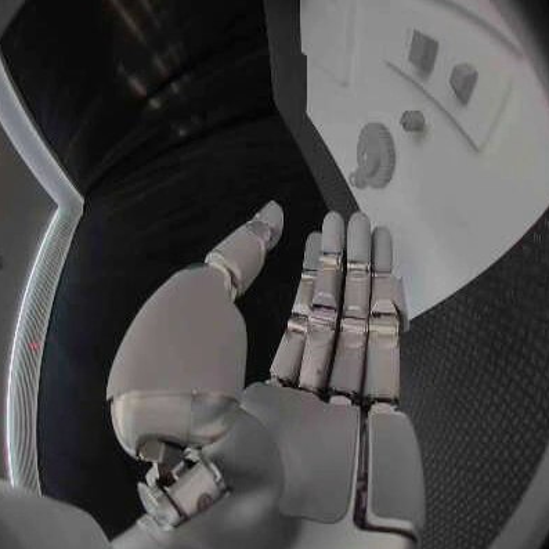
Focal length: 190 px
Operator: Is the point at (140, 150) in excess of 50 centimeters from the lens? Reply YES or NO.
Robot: YES
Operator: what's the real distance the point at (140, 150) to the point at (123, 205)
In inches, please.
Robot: Roughly 15.0 inches
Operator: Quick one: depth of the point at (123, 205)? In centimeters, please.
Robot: Roughly 99.2 centimeters
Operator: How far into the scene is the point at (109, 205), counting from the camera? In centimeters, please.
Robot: Roughly 101.3 centimeters
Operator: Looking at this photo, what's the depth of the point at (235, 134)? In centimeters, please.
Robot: Roughly 111.0 centimeters
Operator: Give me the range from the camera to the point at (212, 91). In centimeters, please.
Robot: Roughly 96.2 centimeters
